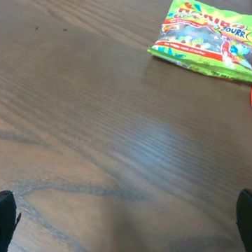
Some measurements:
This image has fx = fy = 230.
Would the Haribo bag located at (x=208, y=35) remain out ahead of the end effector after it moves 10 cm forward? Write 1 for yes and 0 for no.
1
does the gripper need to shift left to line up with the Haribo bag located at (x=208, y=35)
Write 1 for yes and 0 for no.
0
